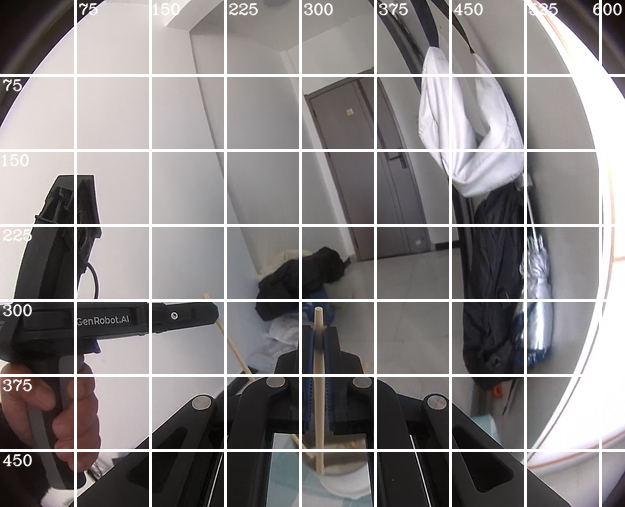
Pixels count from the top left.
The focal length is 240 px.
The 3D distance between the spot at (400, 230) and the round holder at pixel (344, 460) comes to 240 centimetres.
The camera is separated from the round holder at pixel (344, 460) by 22 centimetres.
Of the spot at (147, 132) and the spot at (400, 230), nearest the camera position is the spot at (147, 132).
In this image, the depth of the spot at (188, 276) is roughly 104 centimetres.
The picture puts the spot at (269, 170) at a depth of 166 centimetres.
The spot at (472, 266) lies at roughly 39 centimetres from the camera.
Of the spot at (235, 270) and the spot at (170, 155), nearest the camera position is the spot at (170, 155).
